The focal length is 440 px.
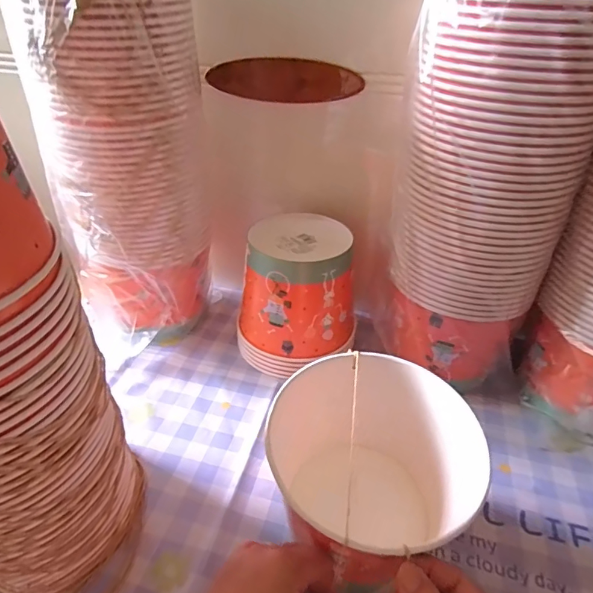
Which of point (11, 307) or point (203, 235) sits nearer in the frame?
point (11, 307)

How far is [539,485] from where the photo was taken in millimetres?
461

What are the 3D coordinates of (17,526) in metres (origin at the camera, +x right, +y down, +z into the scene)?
(-0.196, 0.161, 0.311)

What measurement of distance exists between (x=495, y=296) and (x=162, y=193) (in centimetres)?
37.1

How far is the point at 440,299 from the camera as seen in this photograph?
0.47 metres

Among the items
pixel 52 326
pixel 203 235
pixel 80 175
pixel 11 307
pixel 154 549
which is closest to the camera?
pixel 11 307

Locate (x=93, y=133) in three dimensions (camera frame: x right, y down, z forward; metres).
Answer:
(-0.194, -0.155, 0.421)

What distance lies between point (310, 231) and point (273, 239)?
0.163 feet

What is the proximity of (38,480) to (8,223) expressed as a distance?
17.7cm

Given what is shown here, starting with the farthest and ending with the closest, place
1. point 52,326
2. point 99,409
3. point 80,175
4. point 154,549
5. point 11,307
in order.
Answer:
point 80,175 → point 154,549 → point 99,409 → point 52,326 → point 11,307

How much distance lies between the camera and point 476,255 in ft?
1.41

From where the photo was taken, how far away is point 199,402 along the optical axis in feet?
1.76

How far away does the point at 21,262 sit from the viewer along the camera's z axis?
25.0cm

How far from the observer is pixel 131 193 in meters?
0.46

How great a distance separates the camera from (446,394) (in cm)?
36.1

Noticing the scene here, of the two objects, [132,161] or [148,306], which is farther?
[148,306]

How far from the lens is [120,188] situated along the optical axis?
456 millimetres

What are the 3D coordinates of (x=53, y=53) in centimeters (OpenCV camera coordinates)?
(-21.2, -21.2, 38.6)

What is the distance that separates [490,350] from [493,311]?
0.267 ft

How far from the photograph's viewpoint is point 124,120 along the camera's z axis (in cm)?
43.2

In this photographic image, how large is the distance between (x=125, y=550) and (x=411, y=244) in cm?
39.8

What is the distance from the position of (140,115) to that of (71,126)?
6.4 centimetres

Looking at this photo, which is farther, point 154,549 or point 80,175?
point 80,175
